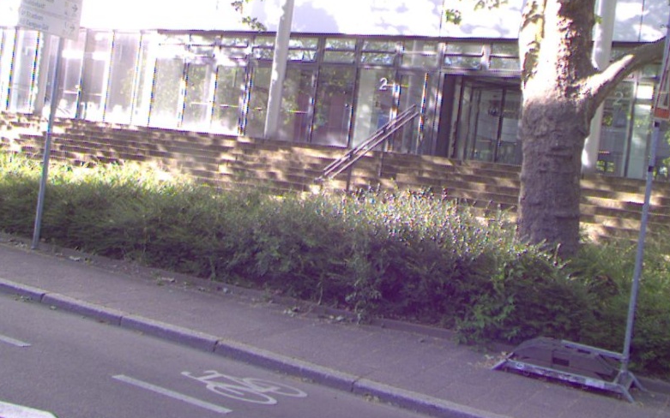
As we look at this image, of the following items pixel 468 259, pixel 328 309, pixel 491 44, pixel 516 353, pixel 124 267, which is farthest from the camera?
pixel 491 44

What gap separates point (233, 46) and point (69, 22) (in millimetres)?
20061

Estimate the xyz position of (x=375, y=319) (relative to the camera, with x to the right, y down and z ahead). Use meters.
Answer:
(0.41, 1.11, 8.91)

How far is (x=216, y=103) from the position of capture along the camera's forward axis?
98.4ft

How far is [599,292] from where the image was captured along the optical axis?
28.0ft

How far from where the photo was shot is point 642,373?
25.5 ft

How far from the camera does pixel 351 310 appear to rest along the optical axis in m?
9.16

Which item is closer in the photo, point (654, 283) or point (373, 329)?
point (654, 283)

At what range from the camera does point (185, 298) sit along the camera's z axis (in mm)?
9236

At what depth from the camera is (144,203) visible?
11254 millimetres

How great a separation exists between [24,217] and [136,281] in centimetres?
269

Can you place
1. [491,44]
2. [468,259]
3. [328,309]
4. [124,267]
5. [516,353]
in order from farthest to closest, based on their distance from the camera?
[491,44] → [124,267] → [328,309] → [468,259] → [516,353]

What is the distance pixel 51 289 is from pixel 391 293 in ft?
12.0

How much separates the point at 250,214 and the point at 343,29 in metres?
14.7

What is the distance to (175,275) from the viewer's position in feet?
33.5

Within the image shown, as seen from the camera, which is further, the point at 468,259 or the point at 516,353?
the point at 468,259

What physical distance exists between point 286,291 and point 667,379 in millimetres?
3972

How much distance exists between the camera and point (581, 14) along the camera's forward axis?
865 cm

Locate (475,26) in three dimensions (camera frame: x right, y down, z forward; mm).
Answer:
(3634, -4563, 22006)

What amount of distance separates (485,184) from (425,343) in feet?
28.4

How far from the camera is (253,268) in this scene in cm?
979

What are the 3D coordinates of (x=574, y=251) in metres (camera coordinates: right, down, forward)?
(2.44, 0.41, 8.81)
